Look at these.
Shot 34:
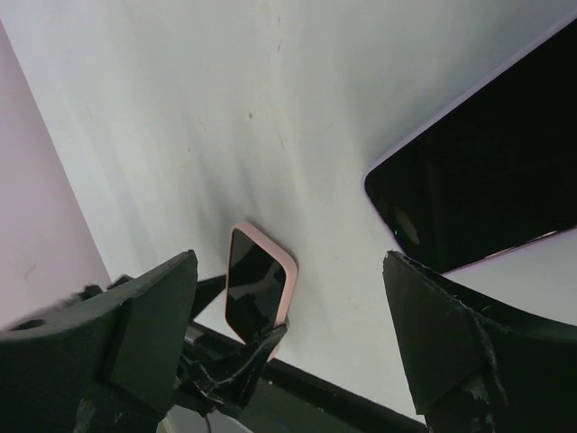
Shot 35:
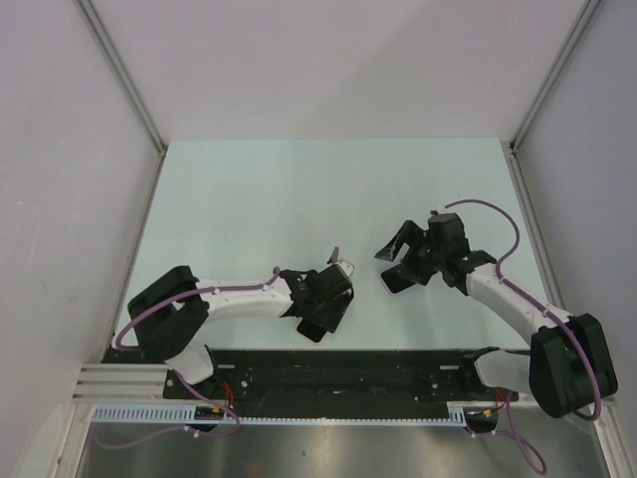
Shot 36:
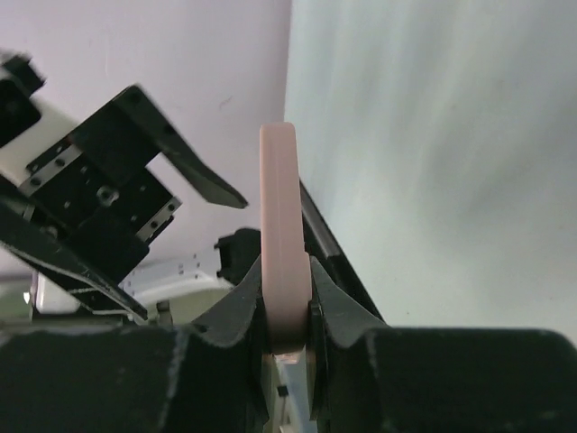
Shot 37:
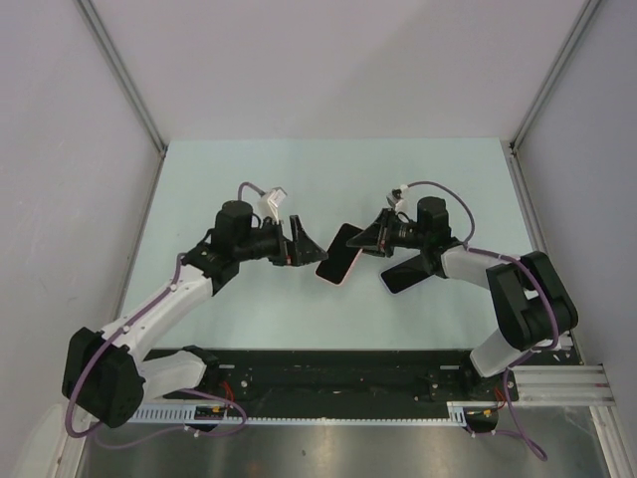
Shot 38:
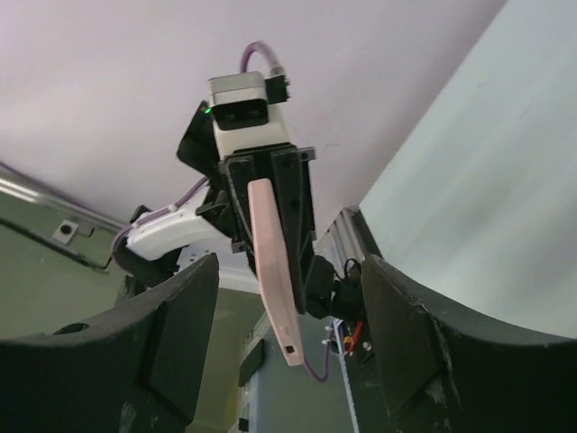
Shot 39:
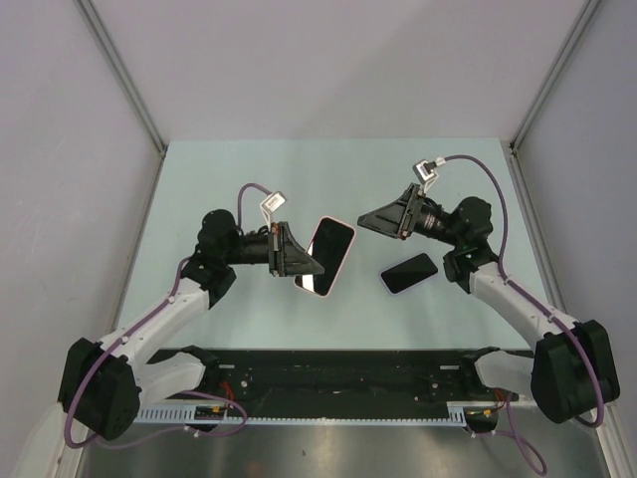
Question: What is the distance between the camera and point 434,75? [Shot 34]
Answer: I'd say 6.7 inches.

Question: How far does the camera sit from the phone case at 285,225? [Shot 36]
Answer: Looks like 4.1 inches.

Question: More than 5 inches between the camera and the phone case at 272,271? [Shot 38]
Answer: yep

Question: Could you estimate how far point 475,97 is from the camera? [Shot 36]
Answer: 9.2 inches from the camera.

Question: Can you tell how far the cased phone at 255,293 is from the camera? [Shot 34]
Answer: It's 13.3 inches away.

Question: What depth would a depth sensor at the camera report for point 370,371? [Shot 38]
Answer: That's 21.1 inches.

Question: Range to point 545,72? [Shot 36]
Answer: 7.3 inches.

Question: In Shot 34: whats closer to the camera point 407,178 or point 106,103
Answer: Looks like point 407,178.

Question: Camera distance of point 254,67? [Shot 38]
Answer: Roughly 27.7 inches.

